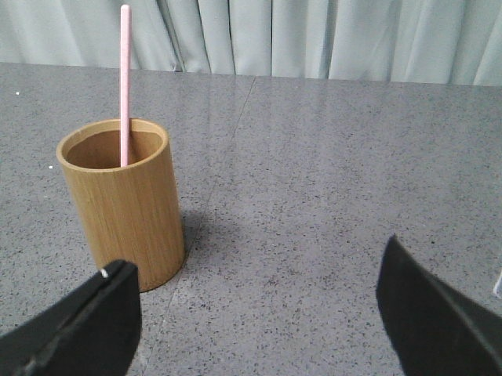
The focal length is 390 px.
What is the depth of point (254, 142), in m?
0.549
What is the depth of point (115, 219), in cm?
29.0
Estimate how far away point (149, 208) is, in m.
0.296
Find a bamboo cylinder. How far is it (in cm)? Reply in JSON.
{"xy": [128, 209], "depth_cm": 28.8}
